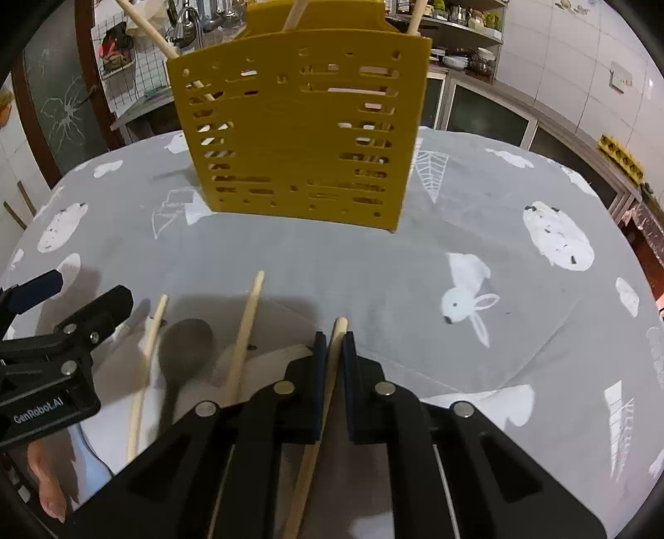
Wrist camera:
For this photo, is the wooden handle @ 332,373 or the white sheet @ 286,321 closer to the camera?
a. the white sheet b. the wooden handle
b.
Tell me which of point 388,210 and point 358,304 sits nearer to the lens.
a. point 358,304 b. point 388,210
a.
Can you tell how far the yellow holder @ 299,137 is from the camera?
a. 13.3 cm b. 19.4 cm c. 6.3 cm d. 9.1 cm
a.
How far away does point 521,393 sit from the point where this was shot?
a. 10.5 cm b. 20.1 cm
a.
How far do you reckon the wooden handle @ 332,373 is from the white sheet @ 286,321?
a. 2.1 cm b. 7.3 cm c. 3.9 cm d. 1.1 cm
c.
